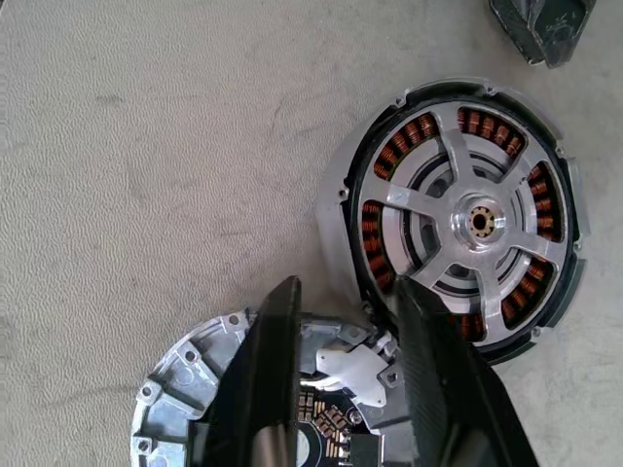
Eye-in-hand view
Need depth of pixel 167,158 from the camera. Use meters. 0.127 m
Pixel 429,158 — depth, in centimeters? 12.3 cm
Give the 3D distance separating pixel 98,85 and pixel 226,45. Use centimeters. 4.5 cm
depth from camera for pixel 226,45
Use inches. 5.4 in
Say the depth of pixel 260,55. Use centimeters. 14.0 cm
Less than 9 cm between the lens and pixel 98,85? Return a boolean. false
